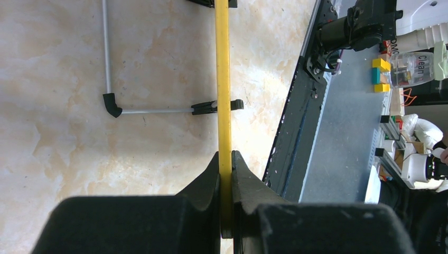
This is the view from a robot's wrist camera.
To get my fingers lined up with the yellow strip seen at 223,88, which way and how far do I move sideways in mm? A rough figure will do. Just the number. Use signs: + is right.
-2
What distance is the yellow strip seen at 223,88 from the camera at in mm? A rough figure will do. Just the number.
104
